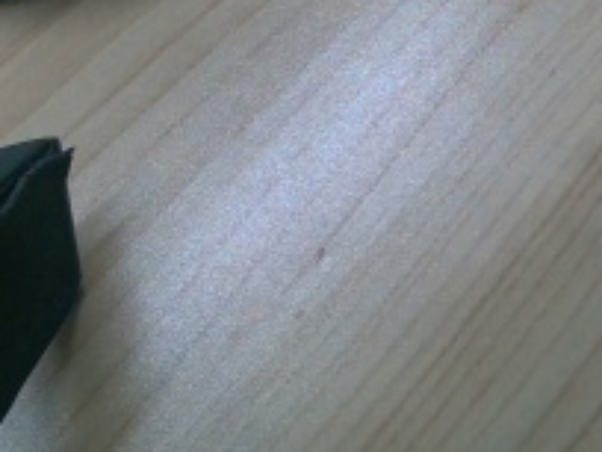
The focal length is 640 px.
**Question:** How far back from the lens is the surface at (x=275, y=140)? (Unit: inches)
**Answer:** It's roughly 4.3 inches from the lens.

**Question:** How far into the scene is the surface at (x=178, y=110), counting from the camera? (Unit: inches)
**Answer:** 4.3 inches, roughly.

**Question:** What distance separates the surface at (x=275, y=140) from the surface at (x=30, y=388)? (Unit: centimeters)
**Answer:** I'd say 5.3 centimeters.

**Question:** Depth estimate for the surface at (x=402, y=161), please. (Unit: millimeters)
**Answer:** About 106 millimeters from the camera.

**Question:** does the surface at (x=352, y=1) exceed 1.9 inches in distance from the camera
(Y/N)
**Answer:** Y

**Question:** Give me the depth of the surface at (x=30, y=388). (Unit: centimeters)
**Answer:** Roughly 9.6 centimeters from the viewpoint.

